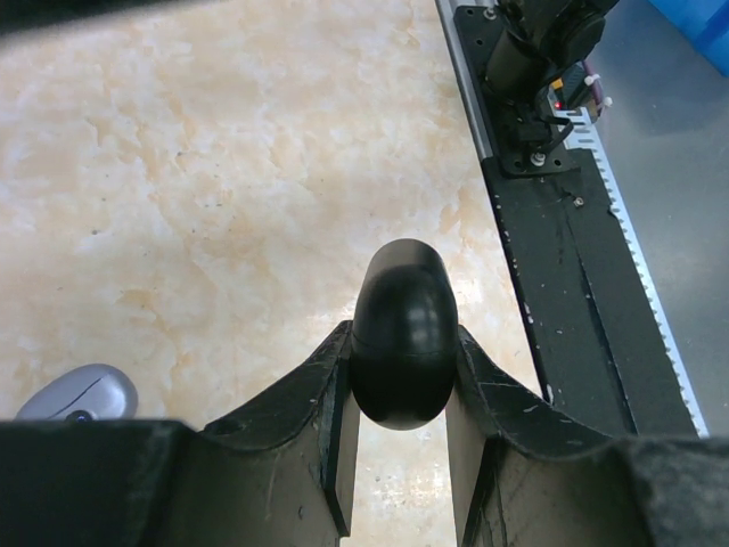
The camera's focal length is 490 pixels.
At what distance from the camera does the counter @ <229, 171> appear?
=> 15 in
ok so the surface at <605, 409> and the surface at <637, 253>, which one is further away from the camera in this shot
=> The surface at <637, 253>
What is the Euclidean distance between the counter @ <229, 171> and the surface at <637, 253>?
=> 14 in
